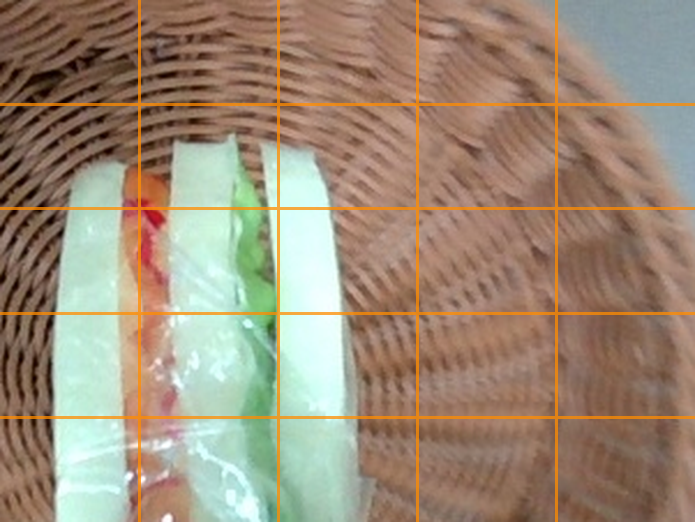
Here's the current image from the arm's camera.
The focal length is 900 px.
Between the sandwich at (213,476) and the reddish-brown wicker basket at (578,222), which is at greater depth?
The farther one is the reddish-brown wicker basket.
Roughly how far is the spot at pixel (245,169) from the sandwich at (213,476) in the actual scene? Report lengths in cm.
Roughly 5.8 cm in a straight line.
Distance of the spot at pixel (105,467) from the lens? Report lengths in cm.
The spot at pixel (105,467) sits about 12.6 cm away.
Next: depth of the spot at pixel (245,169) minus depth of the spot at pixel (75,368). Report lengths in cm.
2.9 cm behind.
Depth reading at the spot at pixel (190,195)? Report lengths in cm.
Approximately 14.2 cm.
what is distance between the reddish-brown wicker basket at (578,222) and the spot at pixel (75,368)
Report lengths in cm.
roughly 16.1 cm
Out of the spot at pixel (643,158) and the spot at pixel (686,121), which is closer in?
The spot at pixel (643,158) is nearer.
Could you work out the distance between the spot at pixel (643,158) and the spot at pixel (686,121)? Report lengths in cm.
roughly 6.3 cm
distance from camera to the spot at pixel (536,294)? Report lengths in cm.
Around 27.6 cm.
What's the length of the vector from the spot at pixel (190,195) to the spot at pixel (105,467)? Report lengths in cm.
Just about 4.4 cm.
